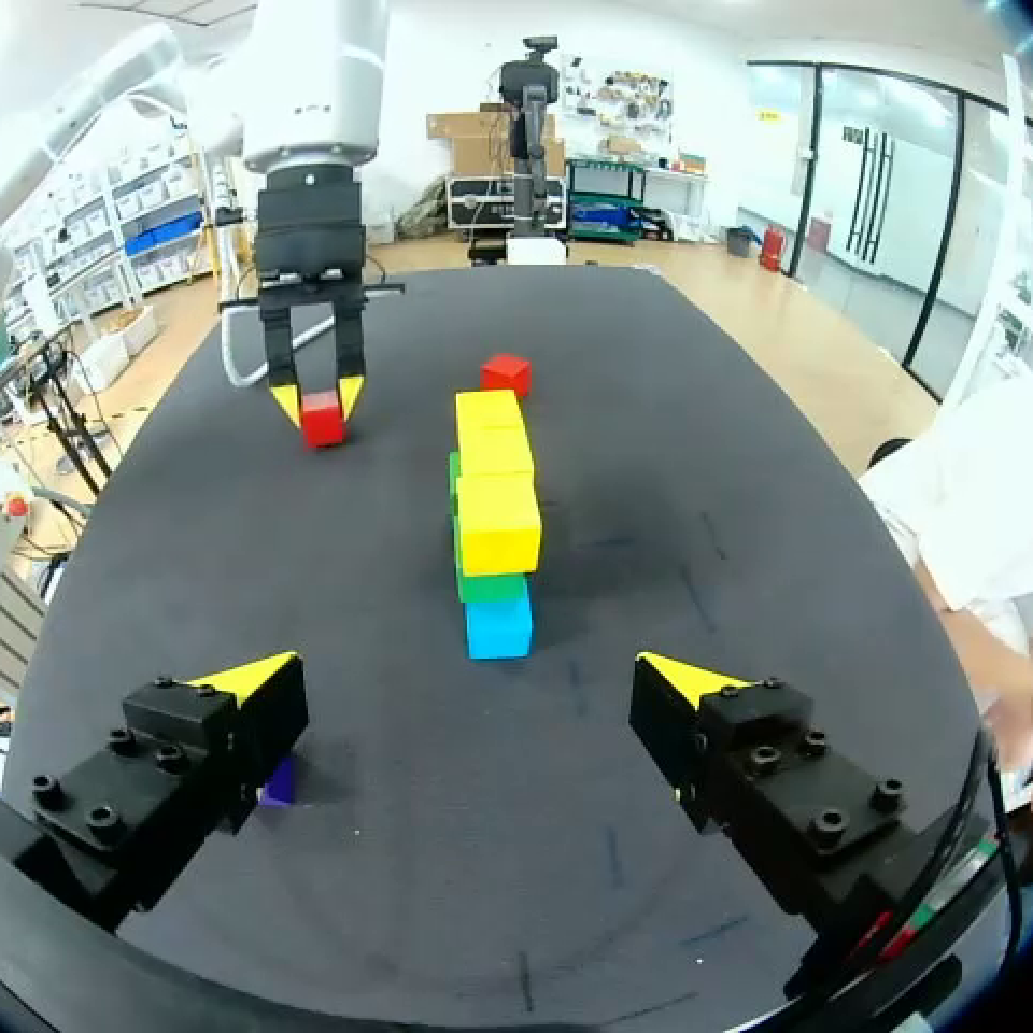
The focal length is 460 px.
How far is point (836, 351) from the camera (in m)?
2.126
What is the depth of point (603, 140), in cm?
293.2
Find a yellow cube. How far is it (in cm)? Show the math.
Location: (498, 506)
Edges: (496, 476), (503, 573)
Span in pixels = √((503 − 496)² + (573 − 476)²) = 97 px
True span ≈ 3.9 cm
Distance = focal length × true span / span in pixels = 460 × 3.9 / 97 = 18.5 cm
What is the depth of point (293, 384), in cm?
30.6
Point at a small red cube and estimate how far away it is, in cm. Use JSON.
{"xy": [321, 409], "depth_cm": 31.9}
